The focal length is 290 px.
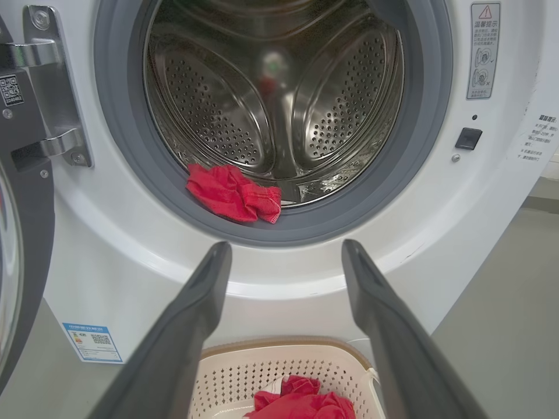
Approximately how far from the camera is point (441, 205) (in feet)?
1.07

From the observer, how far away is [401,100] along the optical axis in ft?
0.95

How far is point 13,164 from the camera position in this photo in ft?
0.70

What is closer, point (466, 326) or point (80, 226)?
point (80, 226)

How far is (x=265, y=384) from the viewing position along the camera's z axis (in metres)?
0.46

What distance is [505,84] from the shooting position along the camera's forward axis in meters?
0.26

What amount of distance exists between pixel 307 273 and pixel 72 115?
0.32m

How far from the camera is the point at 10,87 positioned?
20.2 cm

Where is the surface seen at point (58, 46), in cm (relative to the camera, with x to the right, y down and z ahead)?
(-18.5, -13.6, 23.0)

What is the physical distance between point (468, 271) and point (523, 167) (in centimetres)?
15.2

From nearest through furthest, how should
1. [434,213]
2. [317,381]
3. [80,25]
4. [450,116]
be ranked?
[80,25] → [450,116] → [434,213] → [317,381]

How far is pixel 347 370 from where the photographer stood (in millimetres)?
428

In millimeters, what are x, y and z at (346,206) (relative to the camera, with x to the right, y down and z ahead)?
(81, -3, 346)

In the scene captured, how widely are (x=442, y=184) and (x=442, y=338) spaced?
1.468 ft

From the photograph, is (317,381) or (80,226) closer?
(80,226)

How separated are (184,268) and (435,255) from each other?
0.32m

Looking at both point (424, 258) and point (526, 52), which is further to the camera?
point (424, 258)

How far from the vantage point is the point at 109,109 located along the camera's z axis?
266 millimetres

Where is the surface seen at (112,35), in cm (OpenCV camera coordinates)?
(-14.0, -14.5, 23.1)

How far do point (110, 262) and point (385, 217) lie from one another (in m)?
0.34

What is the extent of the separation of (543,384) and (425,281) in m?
0.44

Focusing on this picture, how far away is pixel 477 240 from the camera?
34.1 cm

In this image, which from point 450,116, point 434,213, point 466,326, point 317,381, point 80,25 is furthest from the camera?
point 466,326
